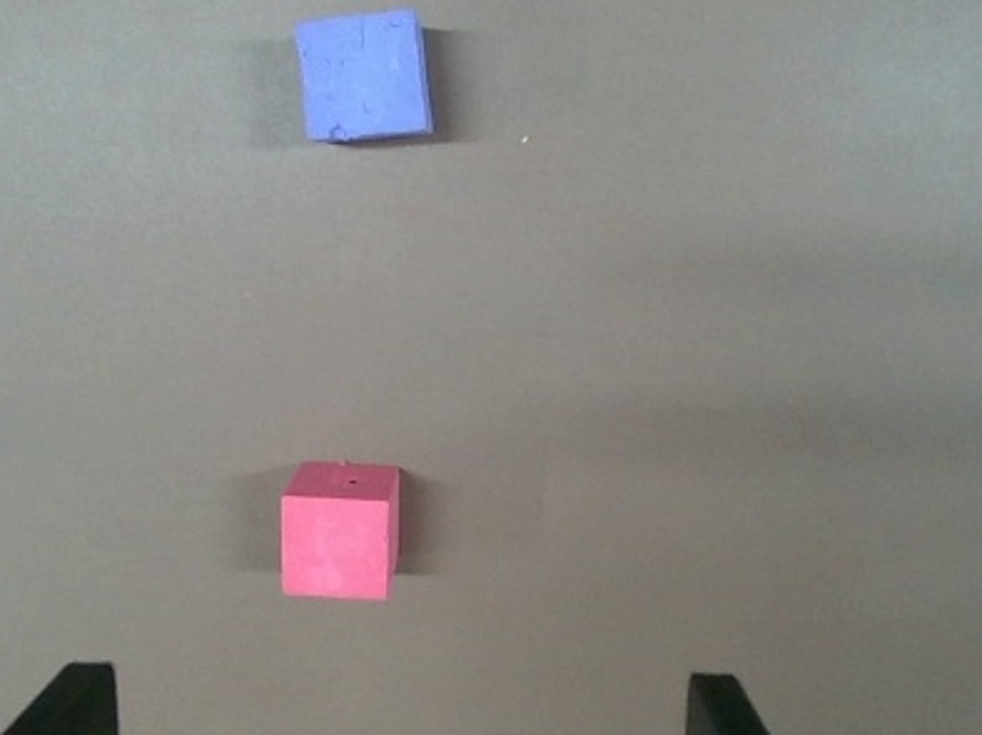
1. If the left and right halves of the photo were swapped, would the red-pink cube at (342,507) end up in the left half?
No
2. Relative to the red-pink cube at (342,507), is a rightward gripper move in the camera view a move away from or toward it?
Away from
